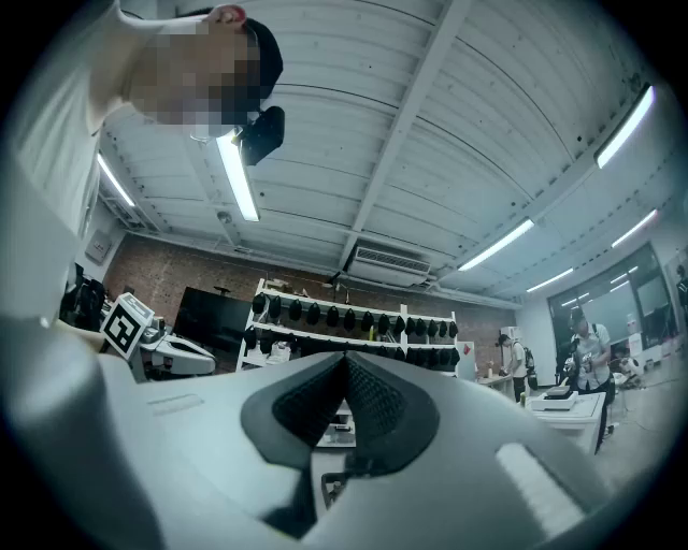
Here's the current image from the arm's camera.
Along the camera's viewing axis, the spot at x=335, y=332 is 2.40 meters out.
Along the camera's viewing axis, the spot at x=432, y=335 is 2.07 meters out.
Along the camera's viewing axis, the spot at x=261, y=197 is 1.78 meters out.
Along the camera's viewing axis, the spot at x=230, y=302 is 1.86 meters out.
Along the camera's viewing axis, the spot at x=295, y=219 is 2.00 meters out.
